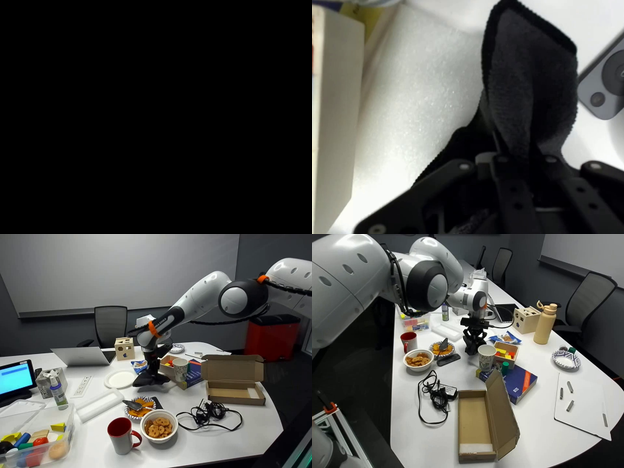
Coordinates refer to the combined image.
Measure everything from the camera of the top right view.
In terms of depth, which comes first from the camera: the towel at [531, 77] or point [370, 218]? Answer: Point [370, 218]
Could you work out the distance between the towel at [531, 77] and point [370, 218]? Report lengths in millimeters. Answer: 99 mm
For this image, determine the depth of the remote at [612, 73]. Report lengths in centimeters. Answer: 23.5 cm
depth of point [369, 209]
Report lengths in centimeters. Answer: 26.2 cm
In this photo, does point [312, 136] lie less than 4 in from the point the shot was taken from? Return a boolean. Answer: False
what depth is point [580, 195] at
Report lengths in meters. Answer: 0.095 m
